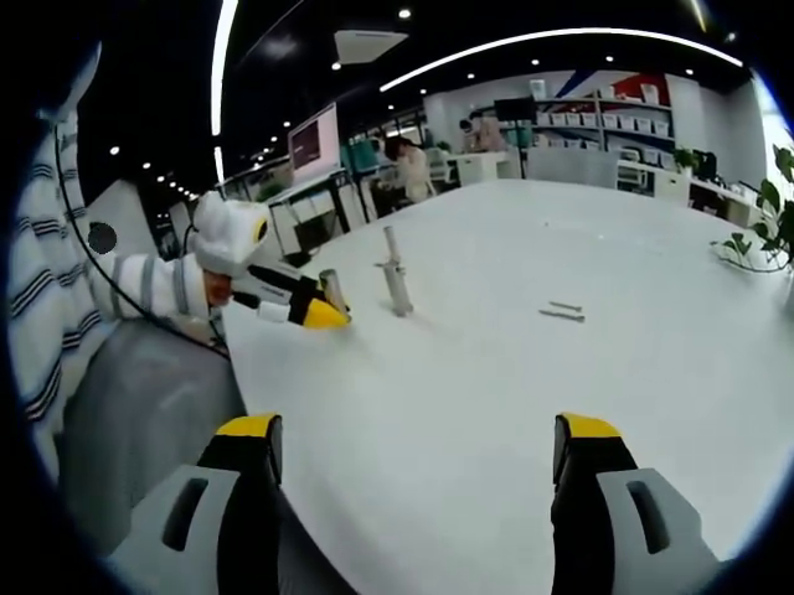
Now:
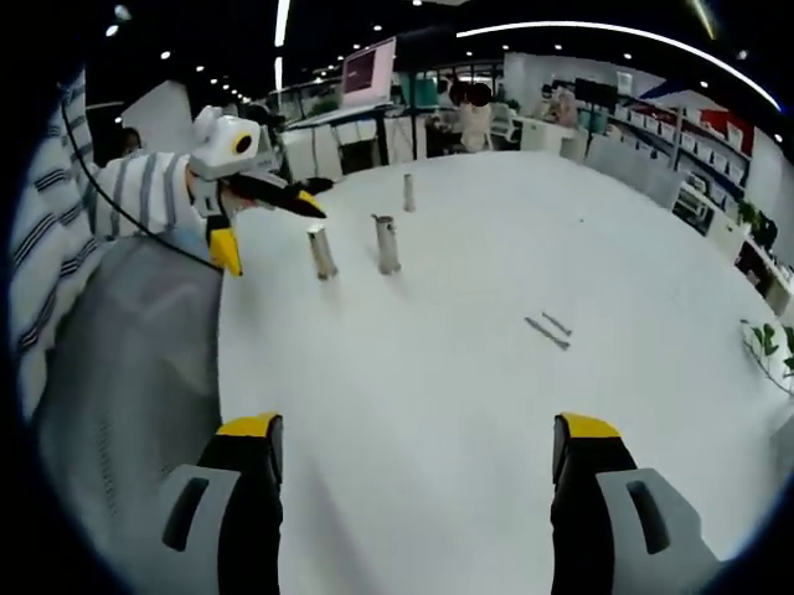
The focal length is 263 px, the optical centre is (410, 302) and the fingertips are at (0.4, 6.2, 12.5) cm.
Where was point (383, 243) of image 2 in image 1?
[394, 287]
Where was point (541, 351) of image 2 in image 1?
[563, 331]
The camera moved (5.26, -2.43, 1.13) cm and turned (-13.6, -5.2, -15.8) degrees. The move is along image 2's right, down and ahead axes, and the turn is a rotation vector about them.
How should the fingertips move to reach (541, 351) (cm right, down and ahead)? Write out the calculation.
In image 1: (563, 331)
Lens distortion: too large to triangulate
Depth by eye: about 21.1 cm
Right of the camera: about 11.7 cm
Down from the camera: about 4.4 cm
From the fingertips = (right, down, depth) - fingertips = (11.7, 4.4, 21.1) - (0.4, 6.2, 12.5) = (11.3, -1.8, 8.6) cm
Between the fingers? no
